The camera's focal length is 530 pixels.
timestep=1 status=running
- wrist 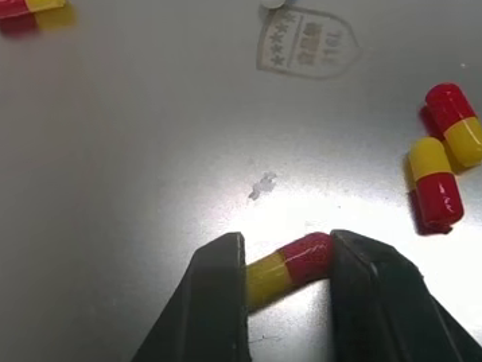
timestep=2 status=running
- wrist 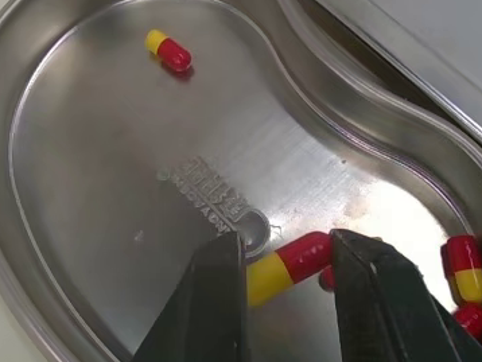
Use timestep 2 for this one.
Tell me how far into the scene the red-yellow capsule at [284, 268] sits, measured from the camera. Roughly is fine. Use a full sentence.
The red-yellow capsule at [284, 268] appears at a camera distance of 5 inches.
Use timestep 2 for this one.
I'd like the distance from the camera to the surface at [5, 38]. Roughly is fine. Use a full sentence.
The surface at [5, 38] sits 7 inches from the camera.
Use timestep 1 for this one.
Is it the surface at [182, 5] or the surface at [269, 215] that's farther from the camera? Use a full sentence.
Of the surface at [182, 5] and the surface at [269, 215], the more remote from the camera is the surface at [182, 5].
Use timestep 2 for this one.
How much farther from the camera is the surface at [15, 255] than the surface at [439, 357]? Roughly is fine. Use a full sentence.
Behind the surface at [439, 357], at a greater camera distance, sits the surface at [15, 255], by 3 inches.
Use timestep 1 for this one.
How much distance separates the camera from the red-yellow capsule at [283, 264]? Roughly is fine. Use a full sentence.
Relative to the camera, the red-yellow capsule at [283, 264] sits at a depth of 4 inches.
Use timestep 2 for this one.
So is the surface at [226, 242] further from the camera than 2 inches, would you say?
Yes
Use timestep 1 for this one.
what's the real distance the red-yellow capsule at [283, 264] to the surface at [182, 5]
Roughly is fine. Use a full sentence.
distance from the red-yellow capsule at [283, 264] to the surface at [182, 5] is roughly 3 inches
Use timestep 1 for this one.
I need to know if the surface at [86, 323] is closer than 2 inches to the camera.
No
